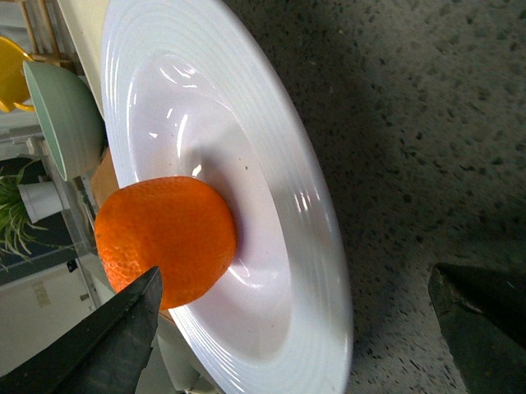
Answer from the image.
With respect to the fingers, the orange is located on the left.
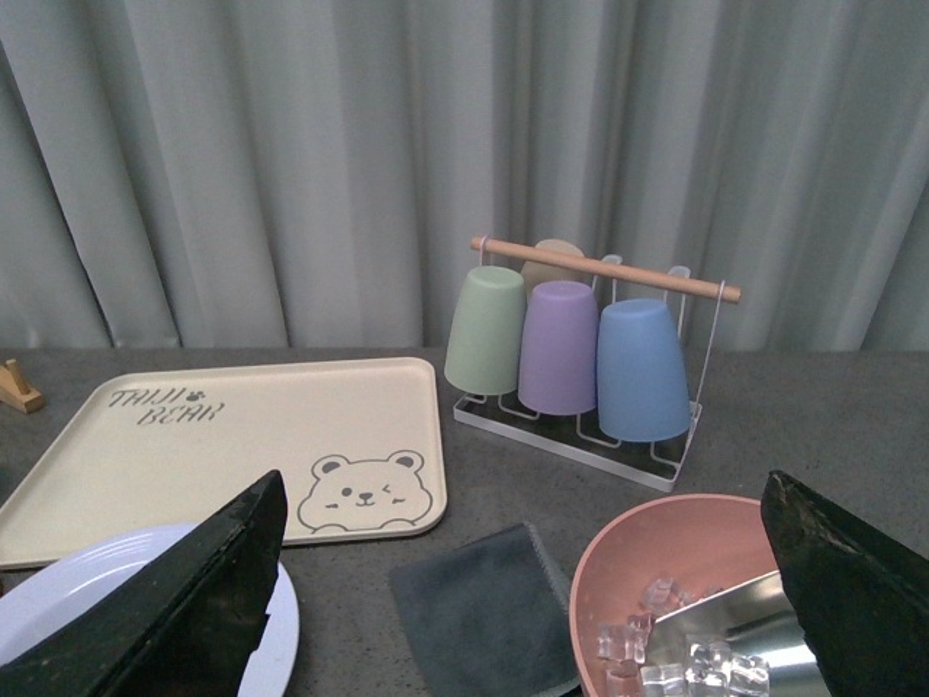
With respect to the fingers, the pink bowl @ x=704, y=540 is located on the right.
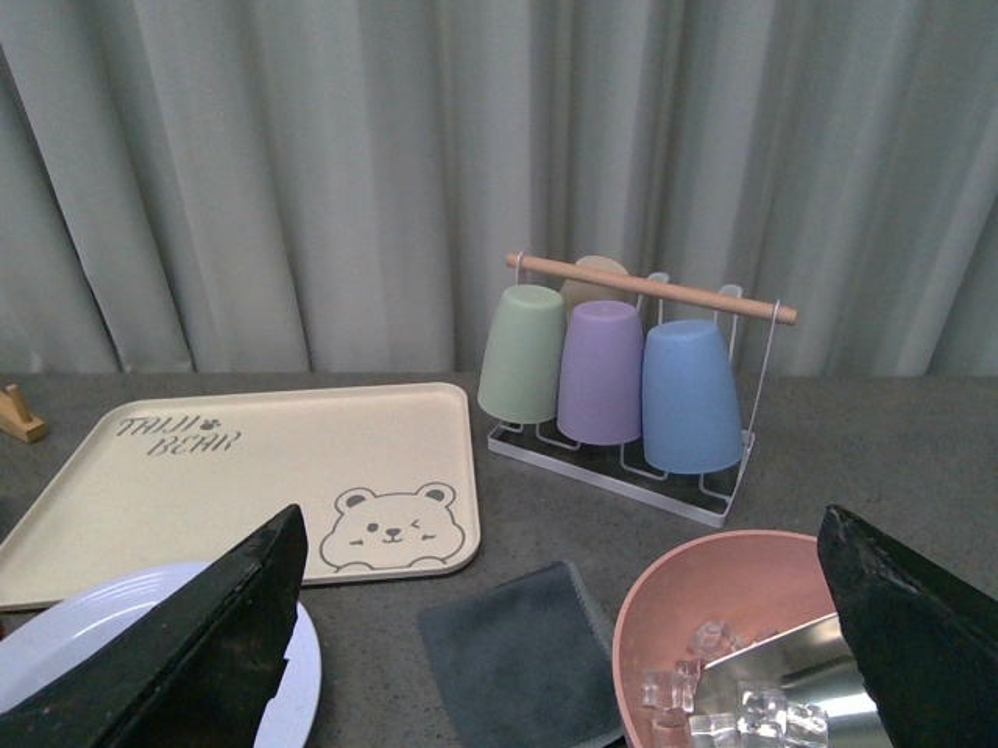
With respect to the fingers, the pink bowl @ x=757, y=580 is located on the right.
